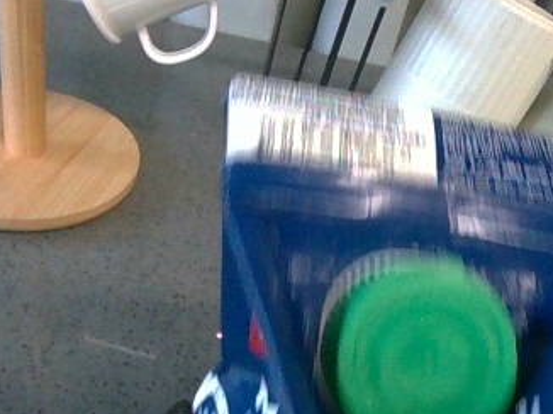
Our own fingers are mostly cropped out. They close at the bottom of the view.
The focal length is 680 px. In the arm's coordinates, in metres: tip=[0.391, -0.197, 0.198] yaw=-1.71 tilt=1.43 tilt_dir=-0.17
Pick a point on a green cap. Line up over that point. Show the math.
Green cap: pixel (418, 360)
Where the gripper would land: (371, 410)
Error right in the image ~ 0.000 m
Error up in the image ~ -0.003 m
Image right, in the arm's axes = (cos(yaw), sin(yaw)) = (cos(-1.71), sin(-1.71)) = (-0.139, -0.990)
Image up, in the arm's axes = (-sin(yaw), cos(yaw)) = (0.990, -0.139)
Move = error right * image right + error up * image up = 0.000 * (-0.139, -0.990) + (-0.003) * (0.990, -0.139) = (-0.003, 0.000) m
New position = tip + move = (0.391, -0.197) + (-0.003, 0.000) = (0.388, -0.197) m
Distance to move = sqrt((-0.003)**2 + 0.000**2) = 0.003 m
Already lined up (within 0.02 m)? 0.003 < 0.02, so yes
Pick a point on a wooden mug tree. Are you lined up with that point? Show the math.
Wooden mug tree: pixel (22, 104)
Where the gripper would land: (371, 410)
Error right in the image ~ -0.139 m
Error up in the image ~ 0.273 m
Image right, in the arm's axes = (cos(yaw), sin(yaw)) = (cos(-1.71), sin(-1.71)) = (-0.139, -0.990)
Image up, in the arm's axes = (-sin(yaw), cos(yaw)) = (0.990, -0.139)
Move = error right * image right + error up * image up = -0.139 * (-0.139, -0.990) + 0.273 * (0.990, -0.139) = (0.290, 0.100) m
New position = tip + move = (0.391, -0.197) + (0.290, 0.100) = (0.681, -0.097) m
Distance to move = sqrt(0.290**2 + 0.100**2) = 0.307 m
Lined up (within 0.02 m)? 0.307 >= 0.02, so no
